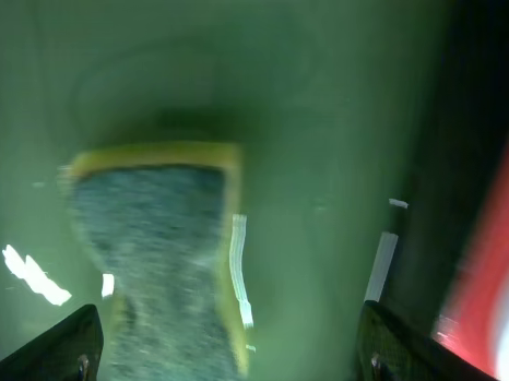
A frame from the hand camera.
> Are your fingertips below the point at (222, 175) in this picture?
Yes.
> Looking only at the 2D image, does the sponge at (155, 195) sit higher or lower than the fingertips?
The sponge at (155, 195) is higher in the 2D image.
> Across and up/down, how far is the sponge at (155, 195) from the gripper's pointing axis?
The sideways and vertical offset from the gripper's axis to the sponge at (155, 195) is 2.3 cm to the left and 2.4 cm up.
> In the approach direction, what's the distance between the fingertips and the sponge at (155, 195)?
2.8 cm along the approach axis.
